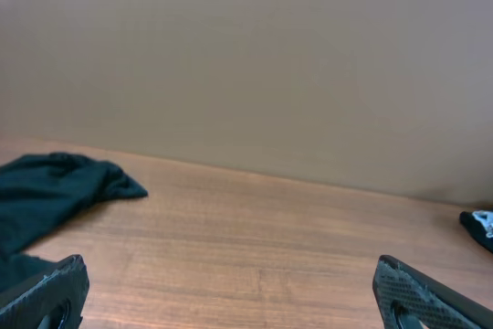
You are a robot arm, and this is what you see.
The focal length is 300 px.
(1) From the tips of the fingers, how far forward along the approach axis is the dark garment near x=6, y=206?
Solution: 9.4 in.
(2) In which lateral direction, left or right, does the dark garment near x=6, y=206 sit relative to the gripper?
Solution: Left.
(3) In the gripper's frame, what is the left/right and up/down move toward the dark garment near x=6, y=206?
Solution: 11.4 in to the left / 5.4 in down.
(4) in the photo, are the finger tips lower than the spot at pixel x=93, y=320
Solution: No.
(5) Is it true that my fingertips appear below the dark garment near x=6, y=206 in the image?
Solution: Yes.
